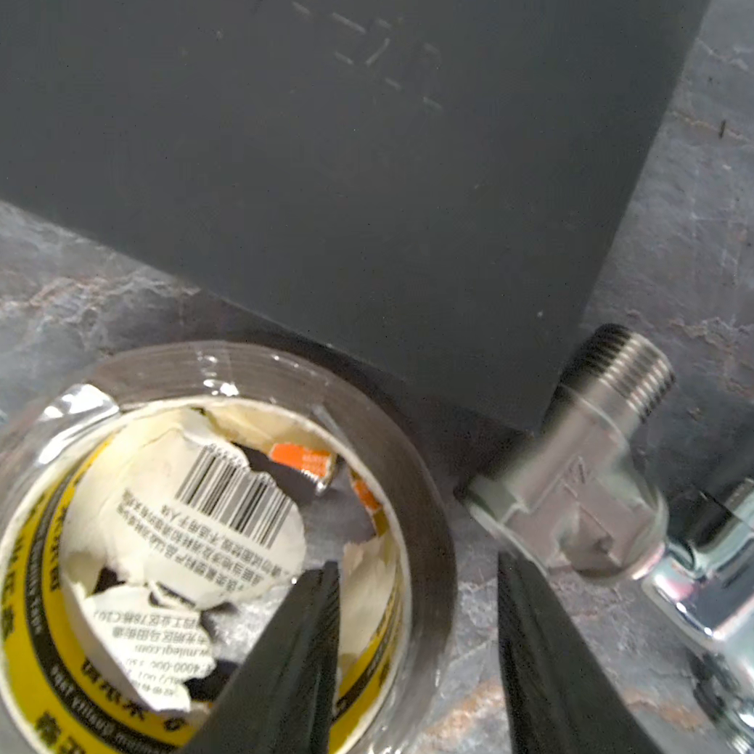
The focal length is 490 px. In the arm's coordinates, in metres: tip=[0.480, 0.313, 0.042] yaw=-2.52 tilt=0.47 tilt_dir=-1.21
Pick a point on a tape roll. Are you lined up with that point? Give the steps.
Tape roll: pixel (184, 569)
Where the gripper would land: (417, 586)
Offset right in the picture: about -0.051 m
Offset up in the picture: about 0.001 m
Picture right, in the arm's axes = (cos(yaw), sin(yaw)) = (cos(-2.52), sin(-2.52)) = (-0.813, -0.582)
Picture up, in the arm's axes = (-sin(yaw), cos(yaw)) = (0.582, -0.813)
Move = offset right * picture right + offset up * picture up = -0.051 * (-0.813, -0.582) + 0.001 * (0.582, -0.813) = (0.042, 0.029) m
Target = tip + move = (0.480, 0.313) + (0.042, 0.029) = (0.522, 0.342) m
Length of the move = sqrt(0.042^2 + 0.029^2) = 0.051 m
Lined up (within 0.02 m)? 0.051 >= 0.02, so no
